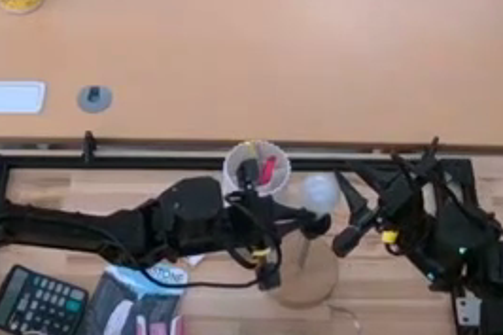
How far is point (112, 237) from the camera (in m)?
0.772
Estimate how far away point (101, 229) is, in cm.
77.1
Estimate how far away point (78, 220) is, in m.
0.759
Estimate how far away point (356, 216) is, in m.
0.821
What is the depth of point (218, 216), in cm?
81.3
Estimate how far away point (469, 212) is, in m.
0.717
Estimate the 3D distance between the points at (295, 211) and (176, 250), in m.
0.178
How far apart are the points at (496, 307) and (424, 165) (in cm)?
27.8
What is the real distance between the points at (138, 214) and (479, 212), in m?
0.426
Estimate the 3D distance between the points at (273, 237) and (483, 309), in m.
0.384
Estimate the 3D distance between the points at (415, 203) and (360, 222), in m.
0.084
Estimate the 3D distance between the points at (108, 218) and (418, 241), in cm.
40.5
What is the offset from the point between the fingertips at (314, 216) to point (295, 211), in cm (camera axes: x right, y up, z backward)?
-2.9, 0.7, 1.5
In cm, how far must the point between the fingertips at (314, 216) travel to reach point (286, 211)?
4.8
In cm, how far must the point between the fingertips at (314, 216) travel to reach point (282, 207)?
5.4
